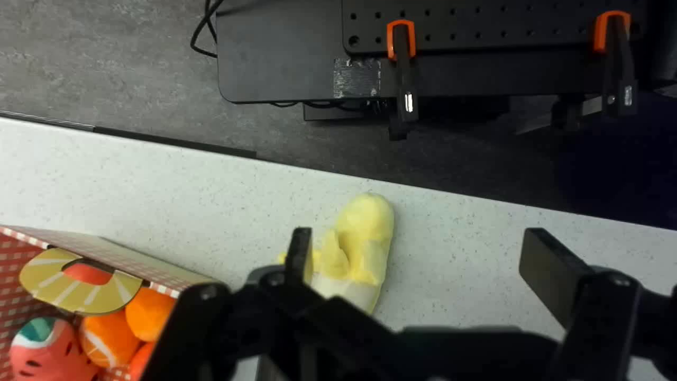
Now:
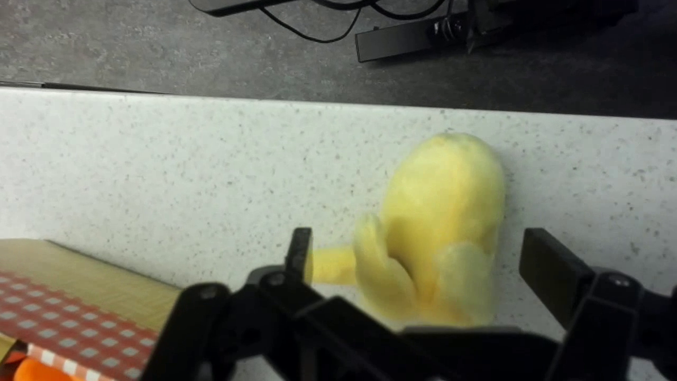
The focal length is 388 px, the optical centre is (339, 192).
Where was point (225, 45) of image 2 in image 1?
[184, 88]
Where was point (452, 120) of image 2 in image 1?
[372, 186]
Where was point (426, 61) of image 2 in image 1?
[359, 126]
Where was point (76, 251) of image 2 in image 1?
[124, 245]
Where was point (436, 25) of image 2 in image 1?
[369, 100]
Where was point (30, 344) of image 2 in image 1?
[152, 281]
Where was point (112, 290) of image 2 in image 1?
[164, 267]
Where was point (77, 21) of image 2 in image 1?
[34, 44]
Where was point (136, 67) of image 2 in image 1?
[91, 95]
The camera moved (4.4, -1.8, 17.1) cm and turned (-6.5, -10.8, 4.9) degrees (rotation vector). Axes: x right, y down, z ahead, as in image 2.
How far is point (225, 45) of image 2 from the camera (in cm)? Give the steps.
Same point in image 1: (184, 88)
Lens distortion: small
With the camera's turn undone = (184, 88) rotated by (6.5, 10.8, -4.9) degrees = (250, 57)
Shift in x = 250 - 225 = 25 px
Pixels from centre = 250 - 339 = -89 px
Depth = (focal length · move right - pixels from centre · move ahead) / shift = (388 · 4.4 - (-89) · 17.1) / 25 = (1707.2 - (-1521.9)) / 25 = 3229.1 / 25 = 129.2 cm
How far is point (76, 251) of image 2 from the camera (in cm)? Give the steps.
Same point in image 1: (124, 245)
Lens distortion: small
With the camera's turn undone = (124, 245) rotated by (6.5, 10.8, -4.9) degrees = (216, 212)
Shift in x = 216 - 76 = 140 px
Pixels from centre = 216 - 339 = -123 px
Depth = (focal length · move right - pixels from centre · move ahead) / shift = (388 · 4.4 - (-123) · 17.1) / 140 = (1707.2 - (-2103.3)) / 140 = 3810.5 / 140 = 27.2 cm
